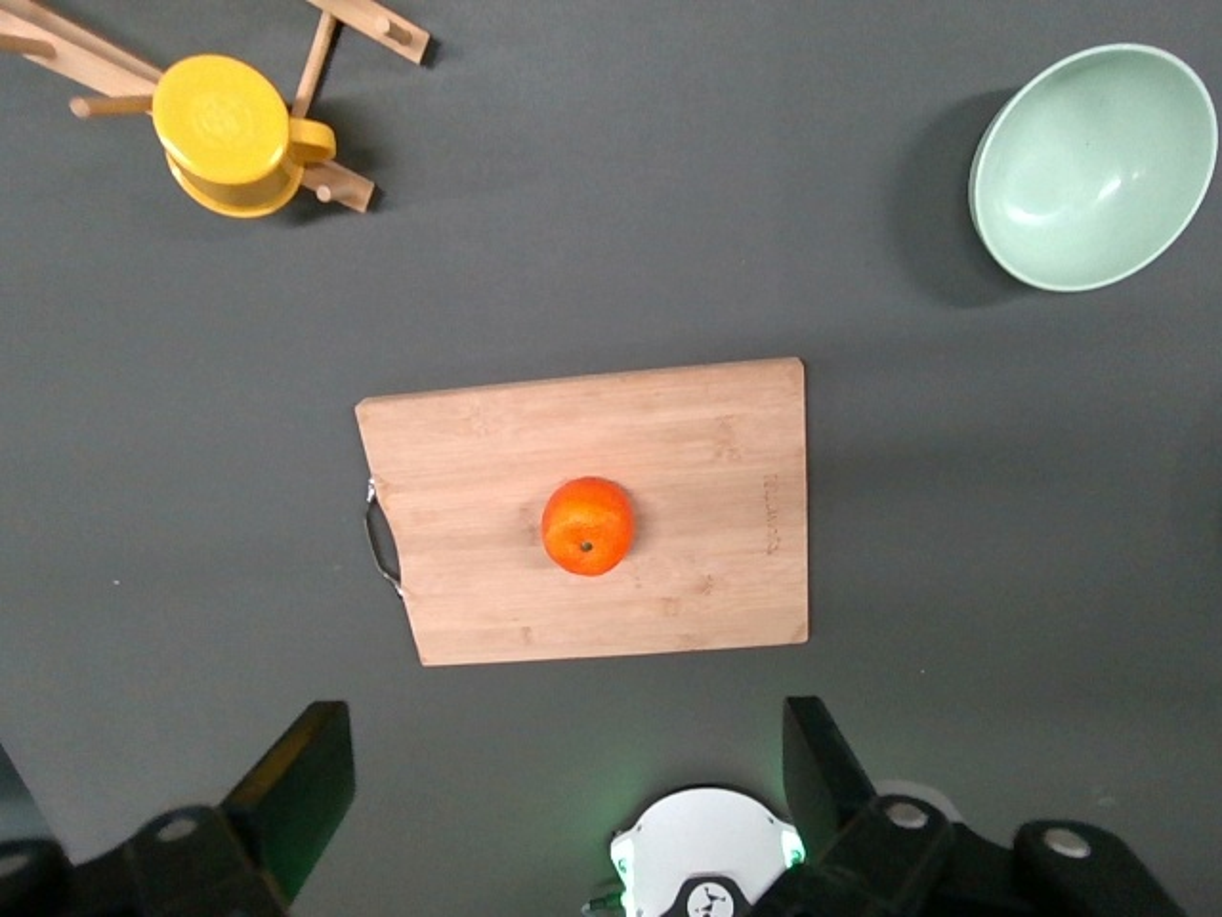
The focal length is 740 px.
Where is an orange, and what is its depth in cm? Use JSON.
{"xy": [587, 526], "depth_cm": 52.0}
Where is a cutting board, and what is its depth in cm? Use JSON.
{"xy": [701, 444], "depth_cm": 54.8}
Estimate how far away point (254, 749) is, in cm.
69.8
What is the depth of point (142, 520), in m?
0.611
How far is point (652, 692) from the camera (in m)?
0.649
